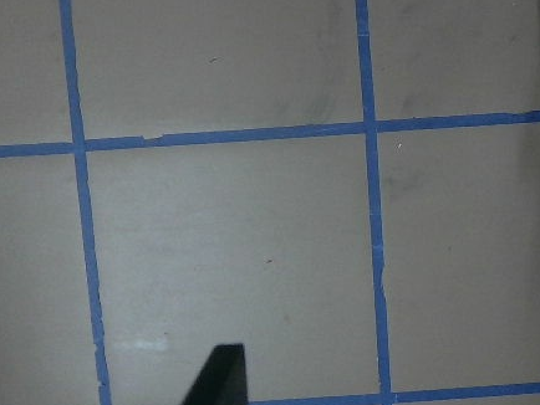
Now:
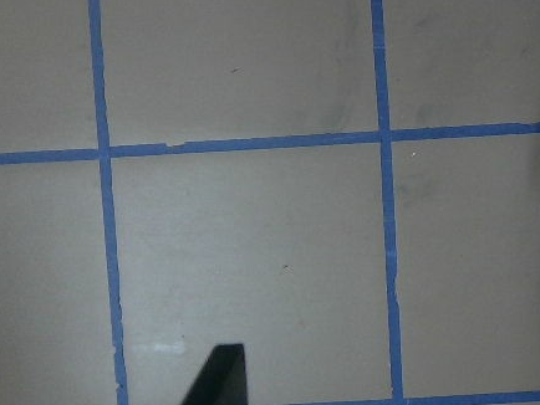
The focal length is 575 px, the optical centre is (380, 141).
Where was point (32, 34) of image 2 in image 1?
[0, 23]
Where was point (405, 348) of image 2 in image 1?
[392, 342]
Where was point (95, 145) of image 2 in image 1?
[69, 139]
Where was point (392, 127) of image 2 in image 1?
[378, 117]
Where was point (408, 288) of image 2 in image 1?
[395, 282]
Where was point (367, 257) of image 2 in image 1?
[353, 251]
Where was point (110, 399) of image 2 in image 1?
[92, 397]
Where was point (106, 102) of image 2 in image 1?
[79, 94]
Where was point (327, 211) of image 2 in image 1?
[312, 205]
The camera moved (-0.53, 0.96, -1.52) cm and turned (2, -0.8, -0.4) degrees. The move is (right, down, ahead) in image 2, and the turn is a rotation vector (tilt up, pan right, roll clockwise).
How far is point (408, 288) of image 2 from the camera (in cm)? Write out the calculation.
Same point in image 1: (395, 282)
Lens distortion: small
With the camera's turn undone = (395, 282) rotated by (-2, 0.8, 0.4) degrees = (402, 304)
Shift in y = 304 − 288 = 16 px
Pixels from centre = 304 − 141 = 163 px
Depth = (focal length × move down − pixels from centre × move ahead) ÷ shift = (575 × 0.96 − 163 × (-1.52)) ÷ 16 = (552 − (-247.76)) ÷ 16 = 799.76 ÷ 16 = 50.0 cm
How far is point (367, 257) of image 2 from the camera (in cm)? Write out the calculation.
Same point in image 1: (353, 251)
Lens distortion: small
With the camera's turn undone = (353, 251) rotated by (-2, 0.8, 0.4) degrees = (360, 272)
Shift in y = 272 − 257 = 15 px
Pixels from centre = 272 − 141 = 131 px
Depth = (focal length × move down − pixels from centre × move ahead) ÷ shift = (575 × 0.96 − 131 × (-1.52)) ÷ 15 = (552 − (-199.12)) ÷ 15 = 751.12 ÷ 15 = 50.1 cm
